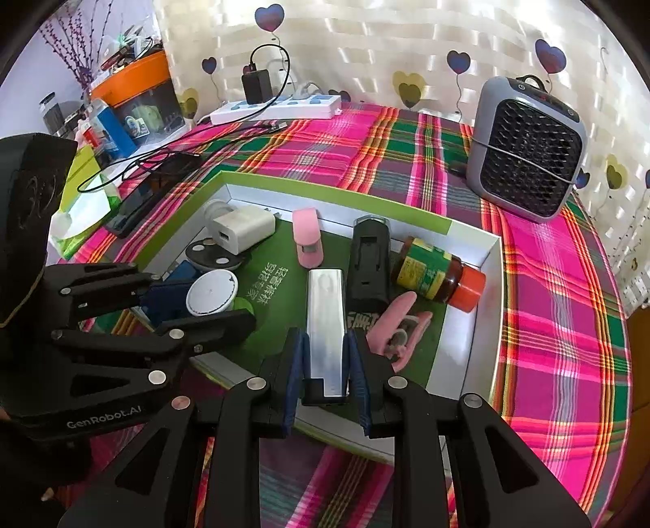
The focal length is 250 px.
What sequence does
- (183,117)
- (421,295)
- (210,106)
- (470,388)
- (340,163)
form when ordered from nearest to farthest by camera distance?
1. (470,388)
2. (421,295)
3. (340,163)
4. (183,117)
5. (210,106)

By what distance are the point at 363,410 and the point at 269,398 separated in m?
0.032

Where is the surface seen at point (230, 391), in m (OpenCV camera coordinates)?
(-0.031, 0.040, 0.073)

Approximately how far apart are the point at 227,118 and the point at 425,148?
362 mm

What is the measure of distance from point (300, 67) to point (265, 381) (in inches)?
20.69

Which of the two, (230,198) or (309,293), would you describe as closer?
(309,293)

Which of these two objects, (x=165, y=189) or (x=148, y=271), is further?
(x=165, y=189)

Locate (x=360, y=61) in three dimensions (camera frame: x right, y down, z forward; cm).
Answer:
(6.6, -38.0, 32.8)

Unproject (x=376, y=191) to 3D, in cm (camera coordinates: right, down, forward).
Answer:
(5.1, -7.7, 22.4)

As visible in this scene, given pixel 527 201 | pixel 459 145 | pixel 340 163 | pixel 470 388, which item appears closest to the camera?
pixel 470 388

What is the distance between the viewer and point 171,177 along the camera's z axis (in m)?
0.272

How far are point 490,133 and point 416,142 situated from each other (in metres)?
0.147

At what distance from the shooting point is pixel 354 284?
0.468 ft

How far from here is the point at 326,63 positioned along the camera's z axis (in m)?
0.347

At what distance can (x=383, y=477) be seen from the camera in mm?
96

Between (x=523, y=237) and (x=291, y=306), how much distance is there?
21.7cm

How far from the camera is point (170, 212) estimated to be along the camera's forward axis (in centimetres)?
23.8

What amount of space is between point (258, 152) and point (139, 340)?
0.283 m

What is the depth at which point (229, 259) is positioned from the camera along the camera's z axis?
0.167 m

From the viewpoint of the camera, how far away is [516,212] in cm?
19.5

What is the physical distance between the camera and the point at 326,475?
100 mm

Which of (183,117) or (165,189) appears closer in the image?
(165,189)

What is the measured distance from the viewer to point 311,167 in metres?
0.257
